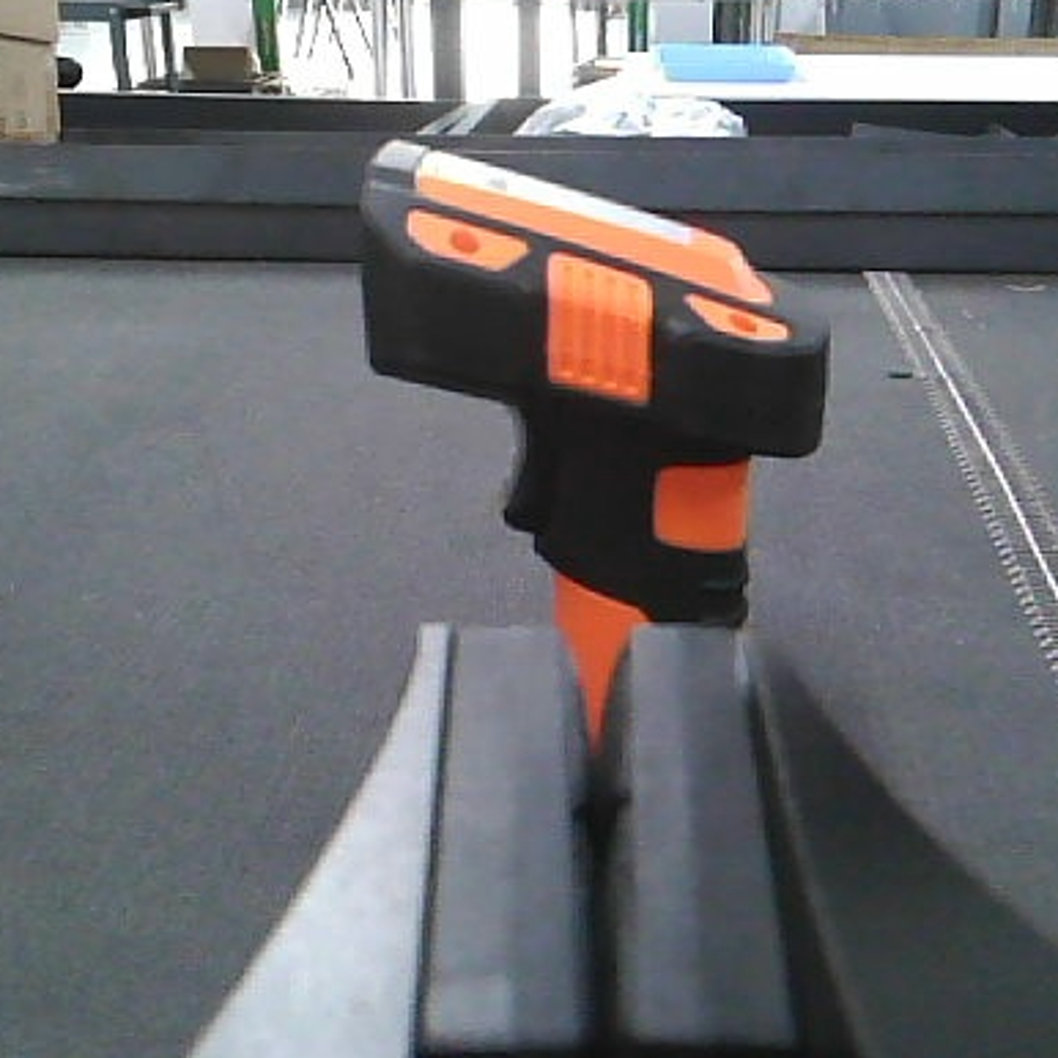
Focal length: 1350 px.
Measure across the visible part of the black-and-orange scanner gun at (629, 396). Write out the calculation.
Physical size ≈ 10.9 cm
Endpoints: (491, 164), (744, 587)
Size in pixels = √((744 − 491)² + (587 − 164)²) = 493 px
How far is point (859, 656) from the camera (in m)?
0.447
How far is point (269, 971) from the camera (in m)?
0.077
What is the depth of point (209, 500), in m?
0.563
